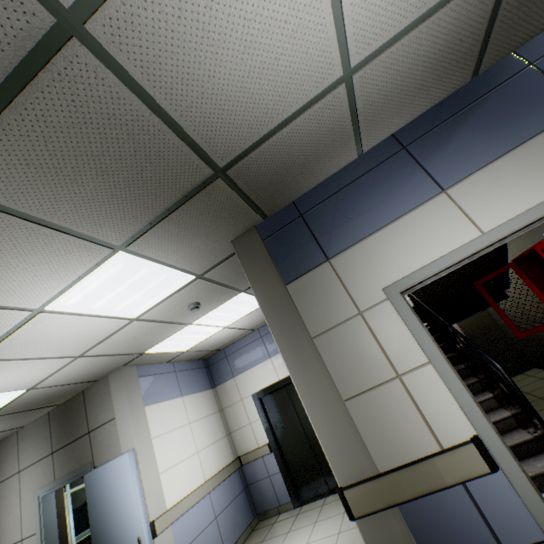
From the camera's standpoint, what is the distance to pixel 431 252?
1994mm

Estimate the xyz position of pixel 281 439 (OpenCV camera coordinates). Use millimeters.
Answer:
(199, 3416, 5535)

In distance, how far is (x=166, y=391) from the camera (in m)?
5.01

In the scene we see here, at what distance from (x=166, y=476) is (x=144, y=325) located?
252 cm

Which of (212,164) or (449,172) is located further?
(449,172)

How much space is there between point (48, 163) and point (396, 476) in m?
2.70

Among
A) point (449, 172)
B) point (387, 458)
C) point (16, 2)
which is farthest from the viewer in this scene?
point (449, 172)

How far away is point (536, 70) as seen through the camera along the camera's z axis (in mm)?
2002

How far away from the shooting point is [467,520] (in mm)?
1594

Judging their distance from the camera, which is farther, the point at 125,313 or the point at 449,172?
the point at 125,313

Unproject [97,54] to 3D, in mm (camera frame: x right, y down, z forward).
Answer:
(-723, -899, 1126)

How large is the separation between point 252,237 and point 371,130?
4.41 feet

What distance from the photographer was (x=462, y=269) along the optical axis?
4.70 m

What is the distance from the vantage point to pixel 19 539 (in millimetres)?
4469

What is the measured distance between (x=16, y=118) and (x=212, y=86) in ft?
2.90

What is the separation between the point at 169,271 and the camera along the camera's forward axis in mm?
2686

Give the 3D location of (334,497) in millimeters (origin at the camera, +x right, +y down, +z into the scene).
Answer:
(1079, 3899, 4699)

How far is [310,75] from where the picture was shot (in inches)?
61.9

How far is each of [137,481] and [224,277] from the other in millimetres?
3073

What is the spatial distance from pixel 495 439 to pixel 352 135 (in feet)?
7.32

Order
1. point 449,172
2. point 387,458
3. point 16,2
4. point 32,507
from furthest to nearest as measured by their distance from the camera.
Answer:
point 32,507, point 449,172, point 387,458, point 16,2

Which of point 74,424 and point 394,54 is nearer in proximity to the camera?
point 394,54

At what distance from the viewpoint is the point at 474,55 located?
1.97 metres
